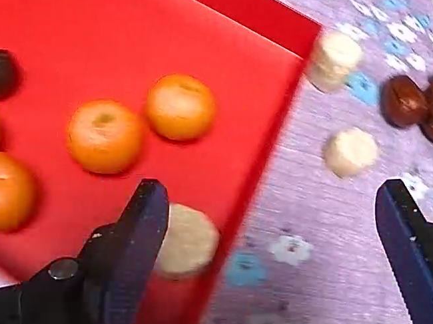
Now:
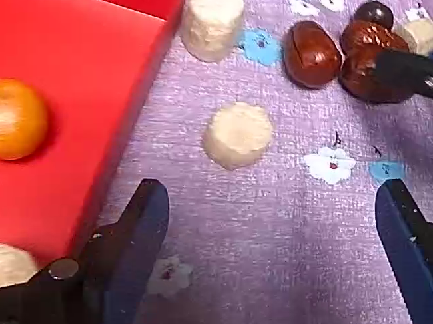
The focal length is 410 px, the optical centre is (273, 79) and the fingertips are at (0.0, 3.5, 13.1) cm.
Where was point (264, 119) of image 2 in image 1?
[373, 144]
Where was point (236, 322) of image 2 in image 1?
[338, 291]
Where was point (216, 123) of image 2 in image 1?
[339, 140]
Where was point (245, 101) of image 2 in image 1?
[356, 128]
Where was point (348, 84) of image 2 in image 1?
[427, 129]
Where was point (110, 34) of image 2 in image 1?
[252, 55]
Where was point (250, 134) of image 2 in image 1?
[363, 153]
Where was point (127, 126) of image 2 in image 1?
[273, 132]
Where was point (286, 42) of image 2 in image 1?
[384, 88]
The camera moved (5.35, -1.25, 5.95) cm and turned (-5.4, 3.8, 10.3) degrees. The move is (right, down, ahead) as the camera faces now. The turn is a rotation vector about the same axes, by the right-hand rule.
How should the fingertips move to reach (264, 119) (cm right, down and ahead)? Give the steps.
Match in image 1: (373, 144)
Lens distortion: small
Without the rotation = (373, 144) rotated by (5.4, -3.8, -10.3) degrees = (350, 88)
Disparity in x = 350 - 264 = 86 px
Pixels from centre = 350 - 273 = 77 px
Depth = (focal length × move right - pixels from centre × move ahead) / disparity = (410 × 5.35 - 77 × 5.95) / 86 = (2193.5 - 458.15) / 86 = 1735.35 / 86 = 20.2 cm
Right of the camera = (x - centre x) × depth / focal length = (264 - 273) × 20.2 / 410 = -0.4 cm
Down from the camera = (y - centre y) × depth / focal length = (119 - 79) × 20.2 / 410 = 2.0 cm
Offset = (right, down, depth) - fingertips = (-0.4, 2.0, 20.2) - (0.0, 3.5, 13.1) = (-0.4, -1.5, 7.1) cm
Would closing now pinch that exact spot? no
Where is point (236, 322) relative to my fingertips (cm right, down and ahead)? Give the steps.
Match in image 1: (338, 291)
Lens distortion: too large to triangulate
Depth by eye ≈ 14.3 cm
Right of the camera ≈ -1.5 cm
Down from the camera ≈ 9.7 cm
Offset = (right, down, depth) - fingertips = (-1.5, 9.7, 14.3) - (0.0, 3.5, 13.1) = (-1.5, 6.2, 1.2) cm
Would closing now pinch that exact spot? no
